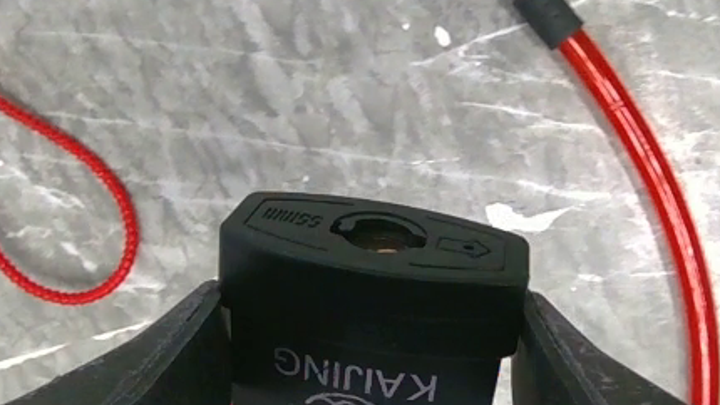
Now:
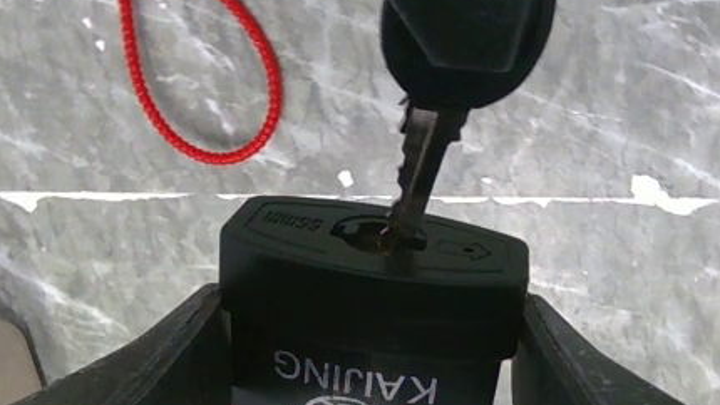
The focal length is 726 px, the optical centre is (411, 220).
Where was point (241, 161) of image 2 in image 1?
[110, 294]
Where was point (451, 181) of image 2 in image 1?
hidden
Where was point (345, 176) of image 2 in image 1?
hidden
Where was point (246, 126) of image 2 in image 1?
[108, 259]
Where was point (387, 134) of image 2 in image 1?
hidden
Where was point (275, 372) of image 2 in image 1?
moved
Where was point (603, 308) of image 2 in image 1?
hidden
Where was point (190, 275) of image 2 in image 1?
out of view
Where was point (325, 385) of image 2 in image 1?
moved
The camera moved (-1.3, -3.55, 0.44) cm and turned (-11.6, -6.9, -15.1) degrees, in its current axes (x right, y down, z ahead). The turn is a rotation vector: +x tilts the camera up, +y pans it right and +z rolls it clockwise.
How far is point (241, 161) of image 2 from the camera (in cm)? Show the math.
Match in image 1: (110, 294)
Lens distortion: small
With the camera's turn undone = (110, 294) rotated by (11.6, 6.9, 15.1) degrees = (215, 81)
Shift in y = 81 - 161 = -80 px
Pixels from centre = 81 - 220 = -139 px
Depth = (focal length * move down - pixels from centre * move ahead) / shift = (726 * (-3.55) - (-139) * 0.44) / (-80) = (-2577.3 - (-61.16)) / (-80) = -2516.14 / (-80) = 31.5 cm
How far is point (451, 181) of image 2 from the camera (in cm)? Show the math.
Match in image 1: hidden, so can't triangulate
Estimated depth ≈ 30.8 cm
